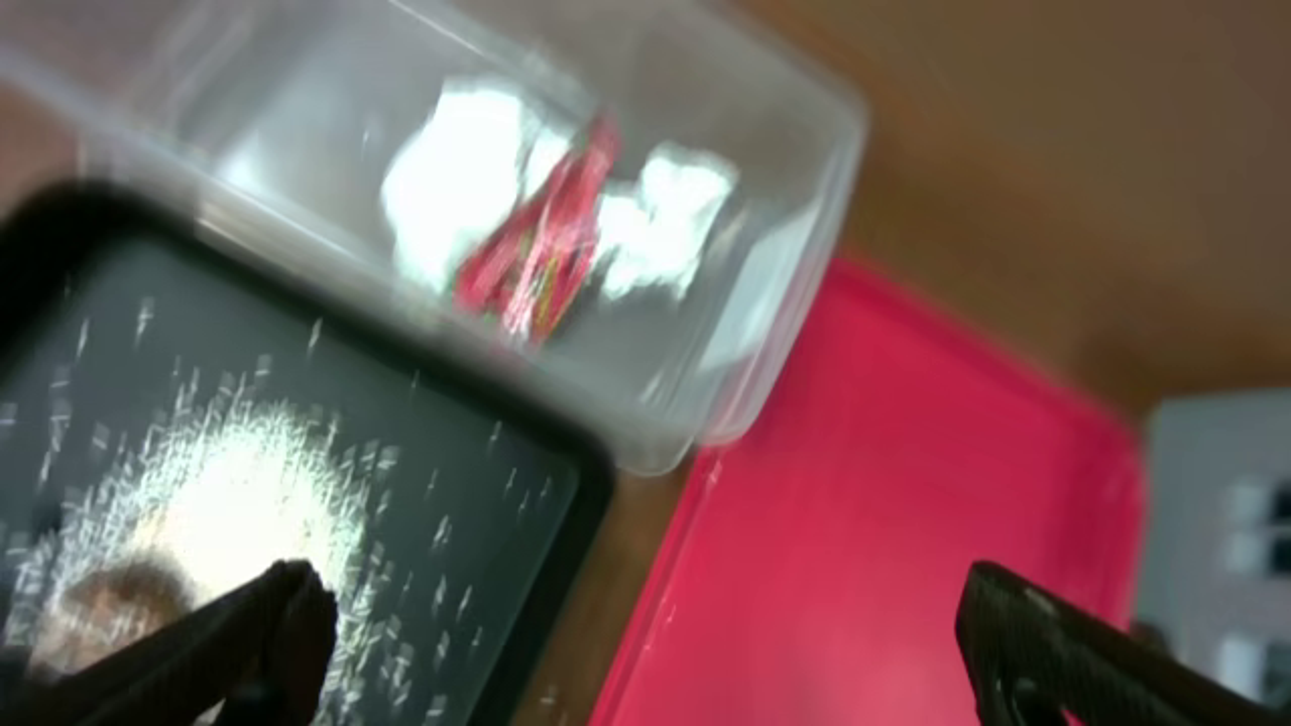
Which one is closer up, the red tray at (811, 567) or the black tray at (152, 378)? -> the black tray
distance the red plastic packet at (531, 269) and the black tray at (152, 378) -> roughly 0.175 m
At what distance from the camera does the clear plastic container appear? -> roughly 0.328 m
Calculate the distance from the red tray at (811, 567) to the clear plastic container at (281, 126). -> roughly 0.363 m
